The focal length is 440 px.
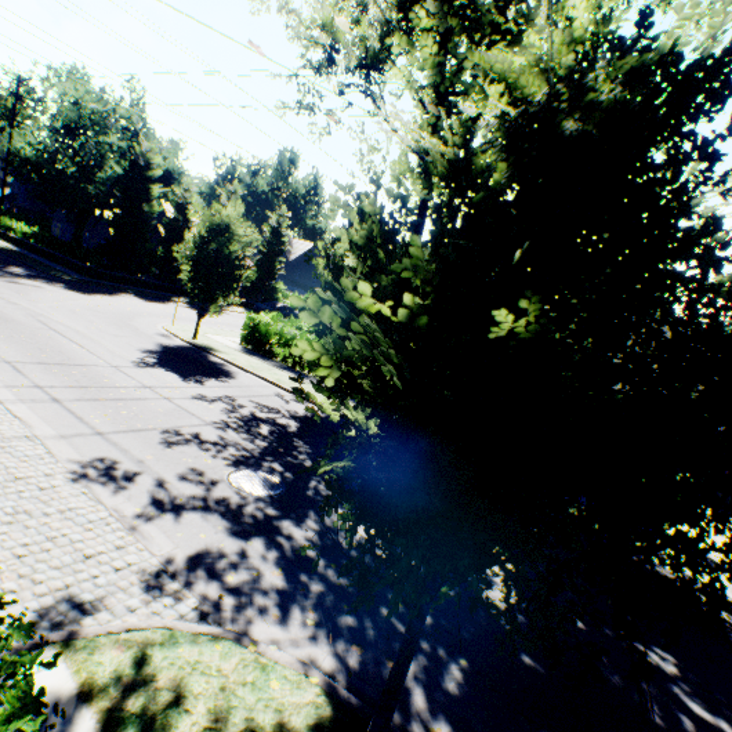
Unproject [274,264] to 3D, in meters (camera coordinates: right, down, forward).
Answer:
(-9.60, -10.43, 45.65)

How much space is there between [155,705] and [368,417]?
3202 mm

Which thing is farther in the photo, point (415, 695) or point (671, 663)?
point (671, 663)

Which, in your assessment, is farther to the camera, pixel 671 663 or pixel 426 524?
pixel 671 663

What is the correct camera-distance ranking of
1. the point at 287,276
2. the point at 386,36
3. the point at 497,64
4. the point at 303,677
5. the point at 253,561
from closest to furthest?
the point at 497,64 < the point at 303,677 < the point at 253,561 < the point at 386,36 < the point at 287,276

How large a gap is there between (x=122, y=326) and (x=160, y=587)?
16350 mm

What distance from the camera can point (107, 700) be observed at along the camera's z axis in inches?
144

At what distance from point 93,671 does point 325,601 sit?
2.83 m

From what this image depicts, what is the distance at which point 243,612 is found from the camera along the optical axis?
5.23m

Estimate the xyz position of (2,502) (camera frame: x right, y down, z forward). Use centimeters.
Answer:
(-491, 184, 569)

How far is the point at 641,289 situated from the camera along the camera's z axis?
10.2 ft

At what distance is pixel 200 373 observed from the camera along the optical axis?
15255mm

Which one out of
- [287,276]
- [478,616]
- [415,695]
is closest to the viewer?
[415,695]

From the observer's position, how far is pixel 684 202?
8.56ft

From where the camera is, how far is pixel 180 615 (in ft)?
16.0

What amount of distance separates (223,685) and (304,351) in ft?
12.0

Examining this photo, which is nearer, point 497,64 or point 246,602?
point 497,64

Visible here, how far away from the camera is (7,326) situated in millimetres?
13689

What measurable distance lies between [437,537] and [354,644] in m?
3.27

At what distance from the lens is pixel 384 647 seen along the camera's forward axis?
5.46m

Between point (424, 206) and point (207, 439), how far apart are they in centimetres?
1522

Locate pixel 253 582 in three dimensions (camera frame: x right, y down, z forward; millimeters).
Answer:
(-1523, 2914, 5802)

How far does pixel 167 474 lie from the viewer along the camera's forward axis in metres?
7.83
